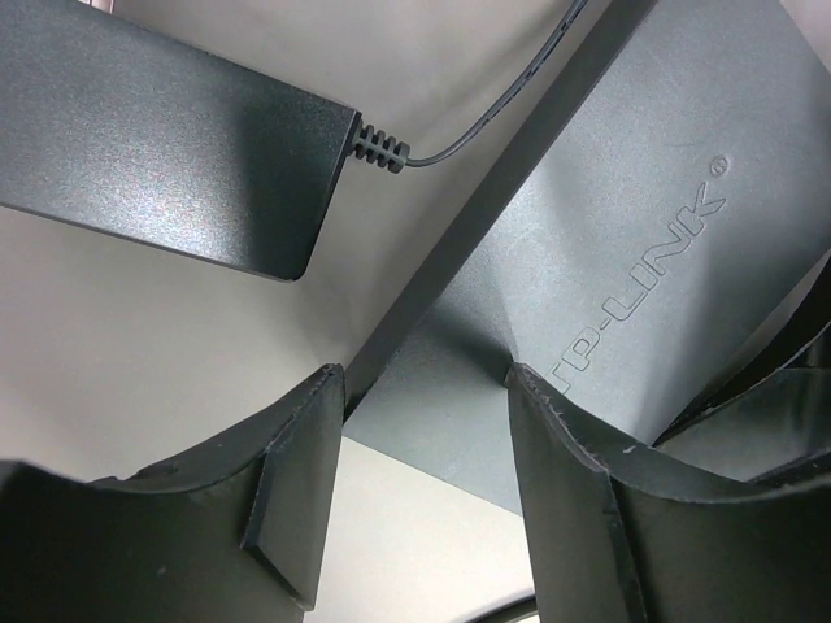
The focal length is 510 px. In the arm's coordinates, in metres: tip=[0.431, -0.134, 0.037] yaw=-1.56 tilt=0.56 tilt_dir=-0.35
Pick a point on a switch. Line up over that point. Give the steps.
Switch: pixel (623, 260)
Spot straight below the gripper: (425, 377)
Gap right in the image ≈ 0.058 m
Gap up in the image ≈ 0.032 m
Image right, in the arm's axes = (cos(yaw), sin(yaw)) = (cos(-1.56), sin(-1.56)) = (0.011, -1.000)
Image up, in the arm's axes = (-sin(yaw), cos(yaw)) = (1.000, 0.011)
Move = gap right · image right + gap up · image up = 0.058 · (0.011, -1.000) + 0.032 · (1.000, 0.011) = (0.033, -0.058) m
New position = tip + move = (0.431, -0.134) + (0.033, -0.058) = (0.464, -0.192) m
Distance to move = √(0.033² + (-0.058)²) = 0.067 m
Lined up already (within 0.02 m)? 0.067 ≥ 0.02, so no
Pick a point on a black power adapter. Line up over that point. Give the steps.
Black power adapter: pixel (169, 143)
Spot straight below the gripper: (425, 377)
Gap right in the image ≈ -0.055 m
Gap up in the image ≈ 0.068 m
Image right, in the arm's axes = (cos(yaw), sin(yaw)) = (cos(-1.56), sin(-1.56)) = (0.011, -1.000)
Image up, in the arm's axes = (-sin(yaw), cos(yaw)) = (1.000, 0.011)
Move = gap right · image right + gap up · image up = -0.055 · (0.011, -1.000) + 0.068 · (1.000, 0.011) = (0.067, 0.056) m
New position = tip + move = (0.431, -0.134) + (0.067, 0.056) = (0.498, -0.078) m
Distance to move = √(0.067² + 0.056²) = 0.087 m
Lined up already (within 0.02 m)? 0.087 ≥ 0.02, so no
